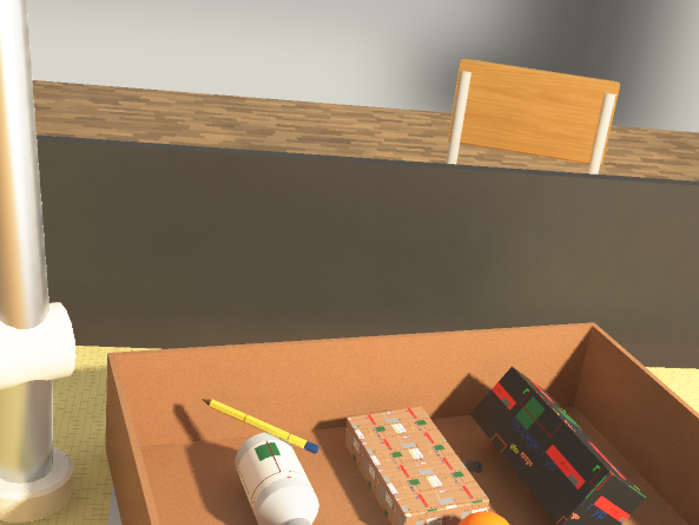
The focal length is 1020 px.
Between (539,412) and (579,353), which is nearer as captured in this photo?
(539,412)

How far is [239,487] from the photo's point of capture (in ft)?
3.536

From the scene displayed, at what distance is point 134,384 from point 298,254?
365 mm

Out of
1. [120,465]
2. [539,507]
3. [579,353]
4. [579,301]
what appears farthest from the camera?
[579,301]

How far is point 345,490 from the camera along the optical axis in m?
1.096

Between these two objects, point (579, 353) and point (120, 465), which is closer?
point (120, 465)

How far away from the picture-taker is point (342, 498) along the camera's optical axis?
3.549 ft

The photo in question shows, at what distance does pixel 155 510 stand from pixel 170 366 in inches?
10.60

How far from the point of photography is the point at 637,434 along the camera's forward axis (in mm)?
1192

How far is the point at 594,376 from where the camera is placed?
127.0 centimetres

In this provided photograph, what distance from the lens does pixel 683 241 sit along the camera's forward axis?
1.456 metres

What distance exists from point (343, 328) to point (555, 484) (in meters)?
0.472

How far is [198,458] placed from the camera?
3.666 feet

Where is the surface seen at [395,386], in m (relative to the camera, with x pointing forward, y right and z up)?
(1.208, 0.055, -0.147)

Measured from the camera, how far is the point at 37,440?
98.2cm

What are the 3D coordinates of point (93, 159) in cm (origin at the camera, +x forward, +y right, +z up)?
(129.5, -32.6, 13.1)

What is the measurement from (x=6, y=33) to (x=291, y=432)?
551 mm

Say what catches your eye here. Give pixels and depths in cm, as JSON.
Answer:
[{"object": "bottle", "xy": [277, 489], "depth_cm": 98.6}, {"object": "pencil", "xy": [262, 425], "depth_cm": 106.4}, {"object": "box", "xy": [413, 473], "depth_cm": 107.1}]
